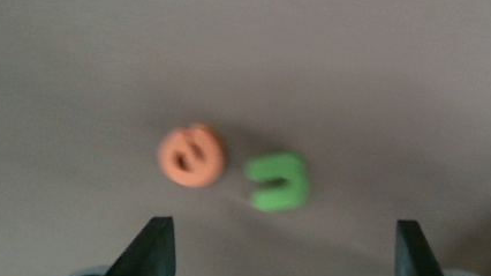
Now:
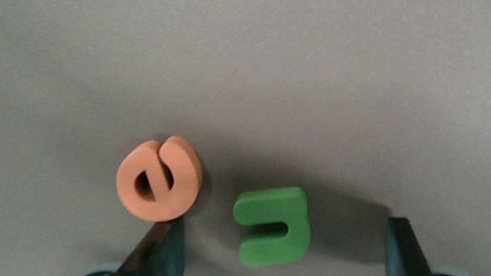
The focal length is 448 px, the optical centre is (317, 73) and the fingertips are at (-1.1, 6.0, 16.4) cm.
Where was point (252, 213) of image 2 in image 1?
[263, 173]
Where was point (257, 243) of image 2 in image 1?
[267, 194]
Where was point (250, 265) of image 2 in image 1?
[264, 209]
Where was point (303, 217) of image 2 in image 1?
[304, 175]
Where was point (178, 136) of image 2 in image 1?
[203, 123]
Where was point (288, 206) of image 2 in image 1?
[290, 166]
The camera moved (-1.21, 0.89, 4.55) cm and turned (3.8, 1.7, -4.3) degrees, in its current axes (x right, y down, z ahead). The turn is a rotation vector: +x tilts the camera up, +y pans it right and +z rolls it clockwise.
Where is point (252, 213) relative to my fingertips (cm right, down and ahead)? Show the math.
In image 1: (263, 173)
Lens distortion: small
Without the rotation = (263, 173) rotated by (-3.8, -1.7, 4.3) degrees = (240, 200)
Parallax in y = 200 - 213 = -13 px
Pixels from centre = 200 - 73 = 127 px
Depth = (focal length × move down - pixels from centre × move ahead) / parallax = (448 × 0.89 - 127 × 4.55) / (-13) = (398.72 - 577.85) / (-13) = -179.13 / (-13) = 13.8 cm
Right of the camera = (x - centre x) × depth / focal length = (252 - 317) × 13.8 / 448 = -2.0 cm
Down from the camera = (y - centre y) × depth / focal length = (213 - 73) × 13.8 / 448 = 4.3 cm
Offset = (right, down, depth) - fingertips = (-2.0, 4.3, 13.8) - (-1.1, 6.0, 16.4) = (-0.9, -1.7, -2.6) cm
Between the fingers? no
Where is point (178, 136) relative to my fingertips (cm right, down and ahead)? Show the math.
In image 1: (203, 123)
Lens distortion: small
Without the rotation = (203, 123) rotated by (-3.8, -1.7, 4.3) degrees = (183, 144)
Parallax in y = 144 - 136 = 8 px, too small to triangulate
Depth by eye ≈ 14.8 cm
Right of the camera = (x - centre x) × depth / focal length = (178 - 317) × 14.8 / 448 = -4.6 cm
Down from the camera = (y - centre y) × depth / focal length = (136 - 73) × 14.8 / 448 = 2.1 cm
Offset = (right, down, depth) - fingertips = (-4.6, 2.1, 14.8) - (-1.1, 6.0, 16.4) = (-3.5, -3.9, -1.6) cm
Between the fingers? no
